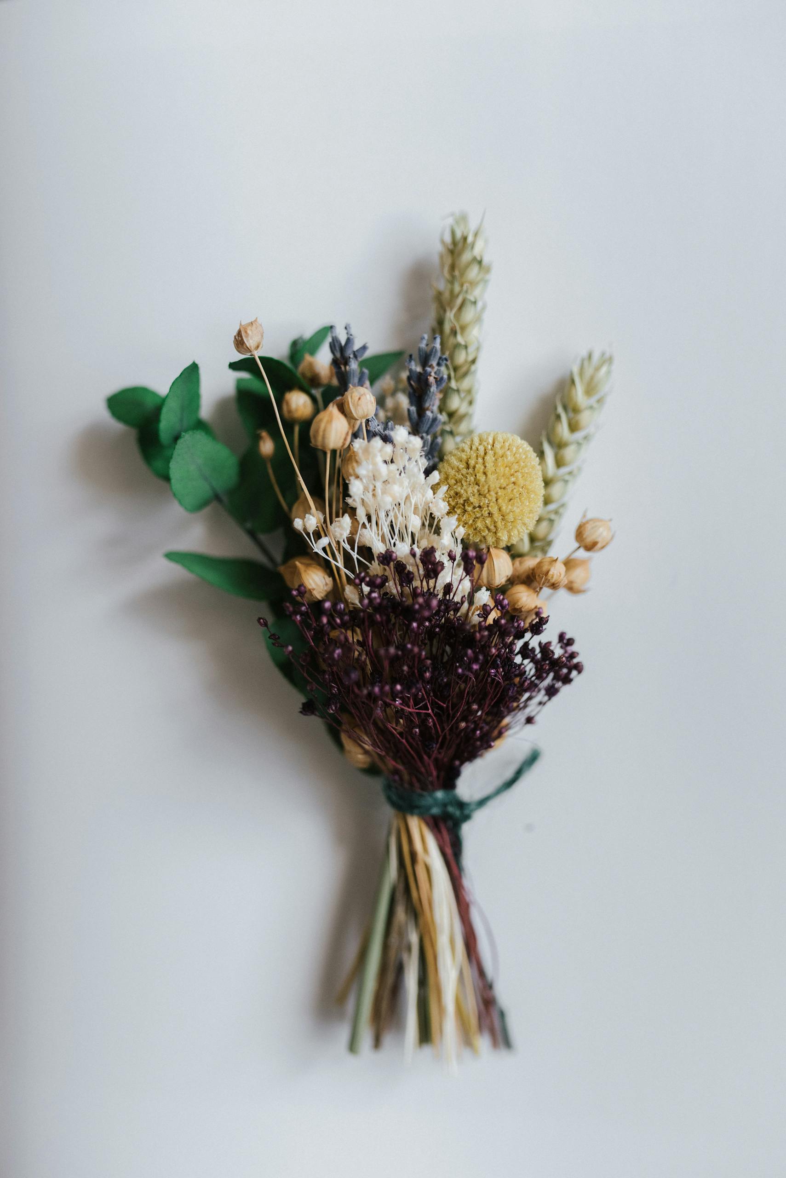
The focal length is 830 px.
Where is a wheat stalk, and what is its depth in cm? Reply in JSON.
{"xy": [460, 322], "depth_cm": 19.7}
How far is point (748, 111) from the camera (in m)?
0.210
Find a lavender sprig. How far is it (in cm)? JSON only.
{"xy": [427, 396], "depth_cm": 17.8}
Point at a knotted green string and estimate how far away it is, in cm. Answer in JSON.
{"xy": [450, 798], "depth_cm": 20.2}
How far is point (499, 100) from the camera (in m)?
0.211
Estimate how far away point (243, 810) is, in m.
0.217
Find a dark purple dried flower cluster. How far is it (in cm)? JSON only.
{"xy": [425, 668], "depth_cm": 16.7}
